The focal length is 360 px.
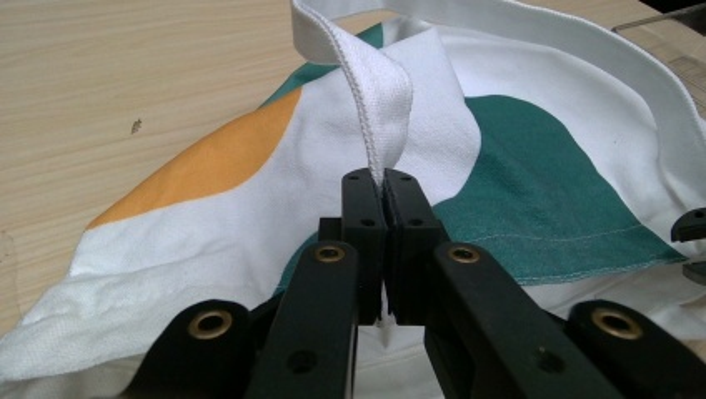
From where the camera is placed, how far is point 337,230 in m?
0.093

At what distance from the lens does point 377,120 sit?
11.9 cm

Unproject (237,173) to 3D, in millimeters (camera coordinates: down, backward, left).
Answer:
(-14, -197, 63)

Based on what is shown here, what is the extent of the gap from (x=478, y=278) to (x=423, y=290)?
0.018 m

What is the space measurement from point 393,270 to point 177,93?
27.8 centimetres

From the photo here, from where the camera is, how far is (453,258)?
0.075 meters

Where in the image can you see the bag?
(531, 175)

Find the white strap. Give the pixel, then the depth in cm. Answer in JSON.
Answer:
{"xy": [378, 92], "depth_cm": 12.1}

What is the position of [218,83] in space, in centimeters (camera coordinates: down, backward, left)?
(-9.9, -30.7, 11.4)

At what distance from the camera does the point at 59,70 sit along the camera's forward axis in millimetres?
294

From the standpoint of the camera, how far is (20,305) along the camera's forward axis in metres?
0.186

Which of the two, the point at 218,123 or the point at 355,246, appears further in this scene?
the point at 218,123

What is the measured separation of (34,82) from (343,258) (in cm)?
34.2

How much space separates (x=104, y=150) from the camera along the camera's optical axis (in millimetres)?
252

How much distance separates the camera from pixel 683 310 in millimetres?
213

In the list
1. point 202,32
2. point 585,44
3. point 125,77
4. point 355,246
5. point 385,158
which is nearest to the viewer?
point 355,246

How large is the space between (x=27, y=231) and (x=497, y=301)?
0.261 m

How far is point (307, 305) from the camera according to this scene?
61 mm

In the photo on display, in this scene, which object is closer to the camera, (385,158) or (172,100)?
(385,158)
